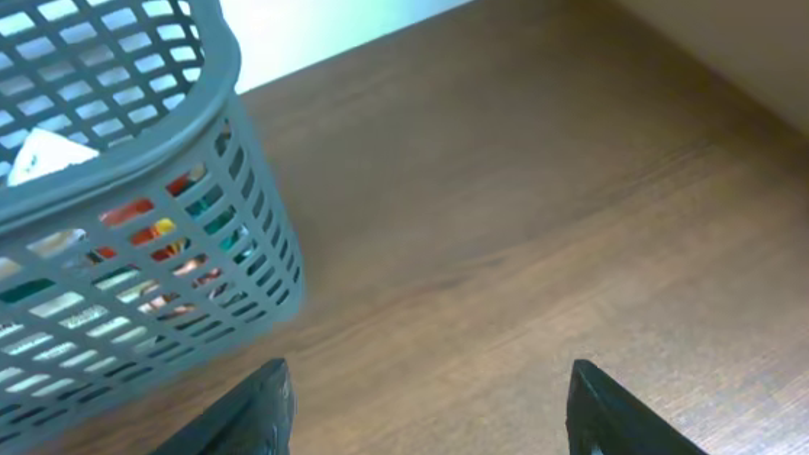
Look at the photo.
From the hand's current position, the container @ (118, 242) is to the left.
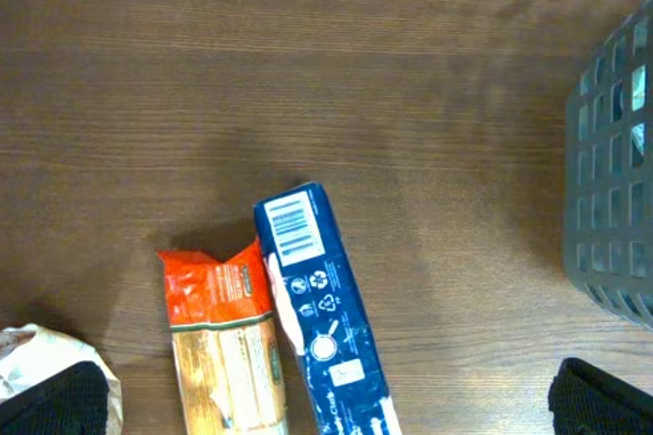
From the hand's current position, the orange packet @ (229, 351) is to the left.
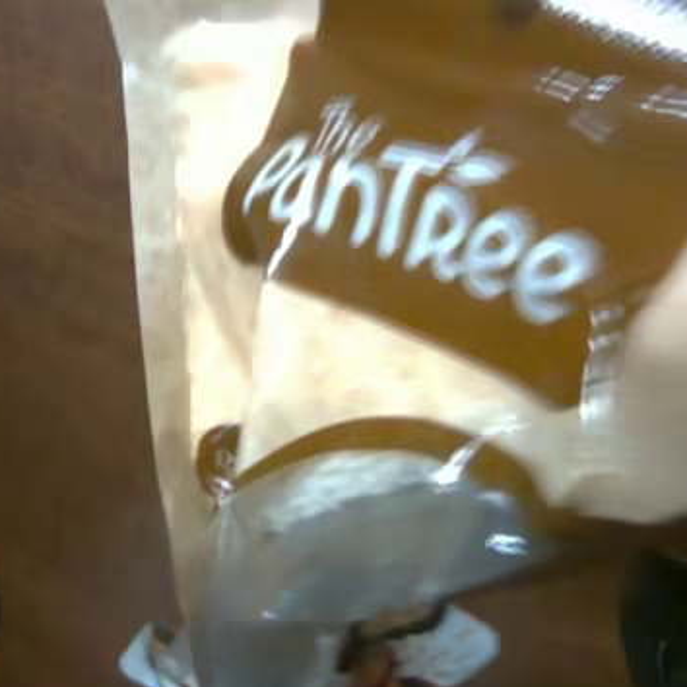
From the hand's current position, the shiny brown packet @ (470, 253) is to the right.
